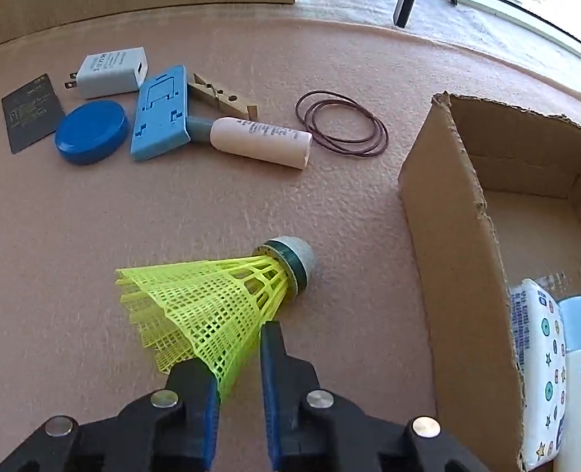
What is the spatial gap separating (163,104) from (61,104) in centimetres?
9.7

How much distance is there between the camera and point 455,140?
12.3 cm

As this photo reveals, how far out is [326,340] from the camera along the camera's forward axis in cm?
14.7

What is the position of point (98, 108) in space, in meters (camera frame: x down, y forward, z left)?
(-0.085, 0.189, 0.123)

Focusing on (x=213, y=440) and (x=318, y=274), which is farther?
(x=318, y=274)

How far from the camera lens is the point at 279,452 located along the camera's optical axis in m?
0.064

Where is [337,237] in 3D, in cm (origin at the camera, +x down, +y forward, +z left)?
(0.1, 17.2, -2.3)

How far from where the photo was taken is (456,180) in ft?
0.405

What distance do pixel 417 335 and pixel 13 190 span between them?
0.250 m

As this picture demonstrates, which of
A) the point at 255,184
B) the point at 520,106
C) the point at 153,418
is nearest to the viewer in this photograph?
the point at 153,418

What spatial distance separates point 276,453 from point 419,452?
0.031m

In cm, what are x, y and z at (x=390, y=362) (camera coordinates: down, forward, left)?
(5.6, 14.4, -4.7)

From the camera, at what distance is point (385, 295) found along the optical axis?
160mm

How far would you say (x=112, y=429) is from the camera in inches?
2.40

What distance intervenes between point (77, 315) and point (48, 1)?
374 mm

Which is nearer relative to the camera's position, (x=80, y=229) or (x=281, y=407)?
(x=281, y=407)

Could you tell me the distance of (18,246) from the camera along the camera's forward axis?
15.0 cm

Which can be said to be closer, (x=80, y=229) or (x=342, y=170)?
(x=80, y=229)

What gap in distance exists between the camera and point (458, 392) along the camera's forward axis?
115 millimetres

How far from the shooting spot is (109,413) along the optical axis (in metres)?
0.119

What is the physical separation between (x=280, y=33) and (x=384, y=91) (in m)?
0.110

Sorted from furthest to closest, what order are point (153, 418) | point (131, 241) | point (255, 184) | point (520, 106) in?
point (520, 106) → point (255, 184) → point (131, 241) → point (153, 418)

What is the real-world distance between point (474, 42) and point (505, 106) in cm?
26.6
